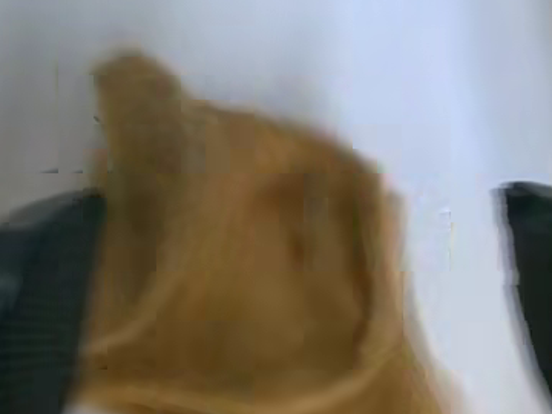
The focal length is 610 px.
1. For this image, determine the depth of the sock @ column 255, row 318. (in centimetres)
Maybe 13.0 centimetres.
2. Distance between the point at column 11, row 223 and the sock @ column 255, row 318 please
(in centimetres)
Close to 6.5 centimetres.
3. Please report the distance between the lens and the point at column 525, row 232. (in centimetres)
About 9.4 centimetres from the camera.
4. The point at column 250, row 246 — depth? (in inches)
That's 5.3 inches.
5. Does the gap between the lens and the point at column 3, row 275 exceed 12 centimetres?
no
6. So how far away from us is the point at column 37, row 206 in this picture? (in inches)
Somewhere near 3.4 inches.
